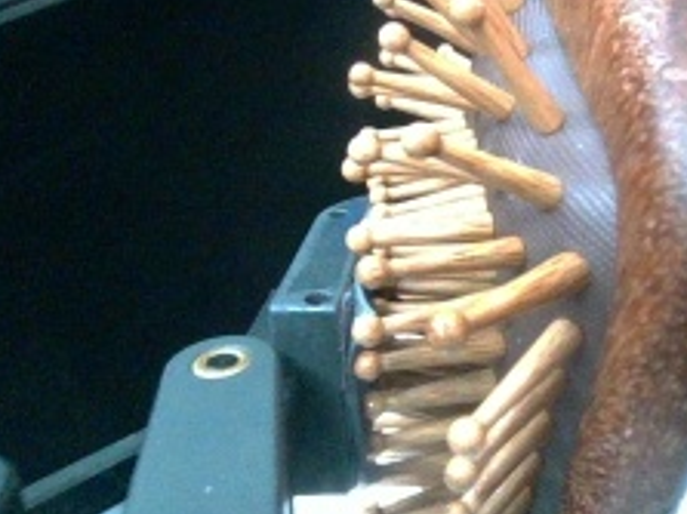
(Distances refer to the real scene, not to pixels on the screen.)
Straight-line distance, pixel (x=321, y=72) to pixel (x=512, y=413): 129.7 cm.
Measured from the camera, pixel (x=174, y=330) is 129.9 cm away.
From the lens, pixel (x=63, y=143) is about 109.1 cm away.
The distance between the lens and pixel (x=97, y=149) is 112.2 cm.
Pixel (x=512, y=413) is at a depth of 7.3 cm.
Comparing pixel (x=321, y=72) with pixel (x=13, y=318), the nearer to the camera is pixel (x=13, y=318).
